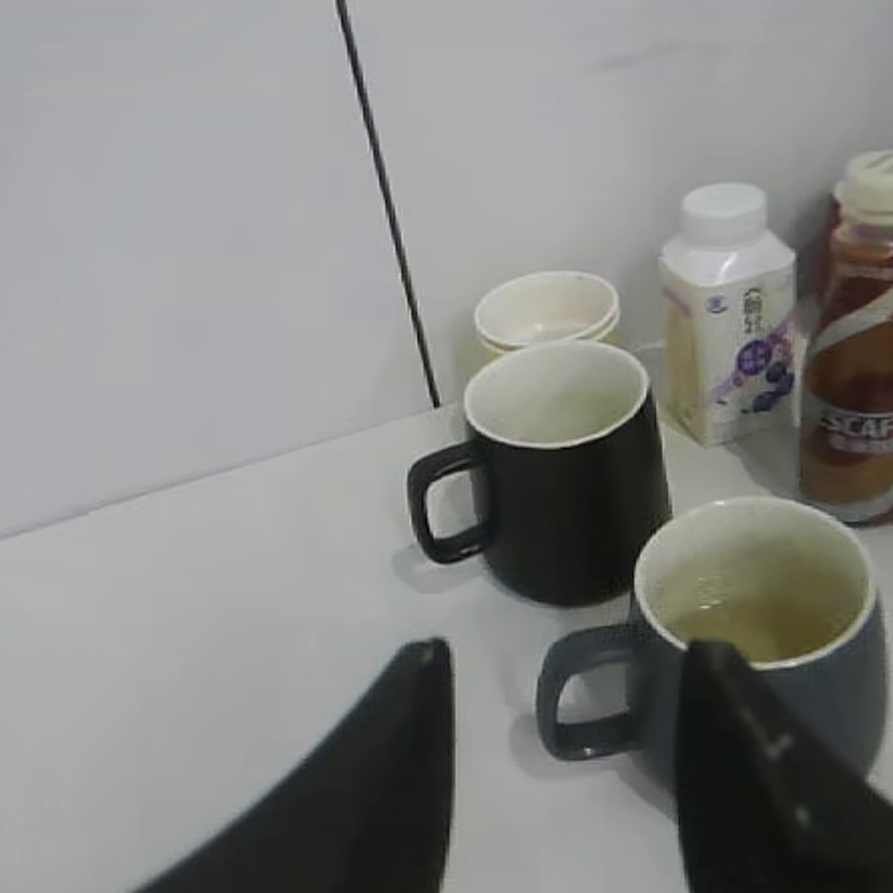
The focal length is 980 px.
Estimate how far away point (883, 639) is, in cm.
31.6
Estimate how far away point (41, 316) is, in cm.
47.1
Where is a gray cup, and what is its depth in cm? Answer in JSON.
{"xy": [771, 572], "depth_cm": 36.1}
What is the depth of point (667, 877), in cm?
32.7
